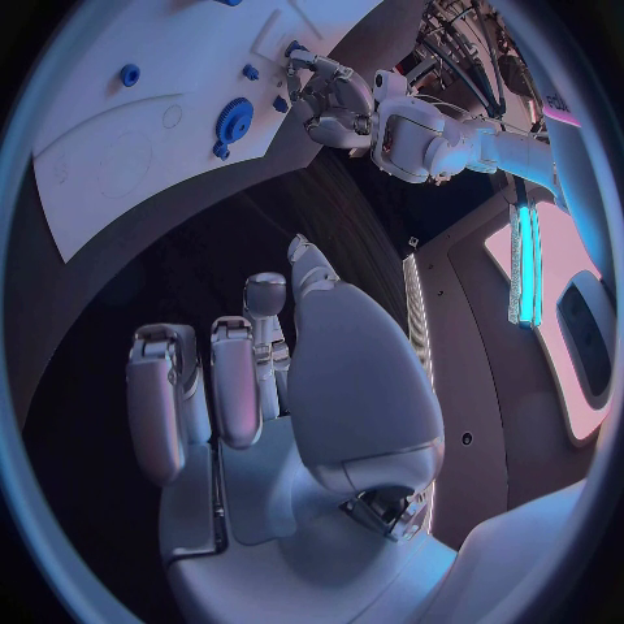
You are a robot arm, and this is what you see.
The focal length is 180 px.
Which one is more in the foreground, the point at (x=256, y=176) or the point at (x=451, y=339)? -> The closer one is the point at (x=256, y=176).
How much distance separates the camera from the point at (x=453, y=411) in centimetres? -> Around 102 centimeters.
Need to know how much deeper the point at (x=419, y=219) is than the point at (x=433, y=298). (Unit: centimetres) -> Around 58 centimeters deeper.
Estimate the distance between the camera and the point at (x=446, y=399). (Unit: centimetres) -> Looks like 111 centimeters.
How far into the scene is the point at (x=411, y=221), counting from the camera in centimetres? -> 246 centimeters.
So how far is the point at (x=433, y=298) from the point at (x=453, y=411) in centimetres? -> 117 centimeters
